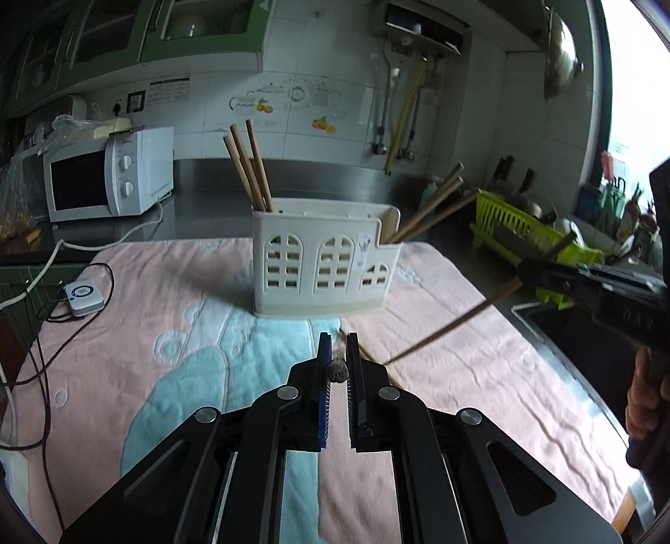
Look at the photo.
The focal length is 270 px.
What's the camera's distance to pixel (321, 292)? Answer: 0.341 m
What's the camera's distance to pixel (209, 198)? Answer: 0.812 m
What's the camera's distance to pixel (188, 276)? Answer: 0.389 m
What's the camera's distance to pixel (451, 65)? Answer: 0.828 m
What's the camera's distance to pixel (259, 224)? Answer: 0.279 m
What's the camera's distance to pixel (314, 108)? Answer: 0.897 m
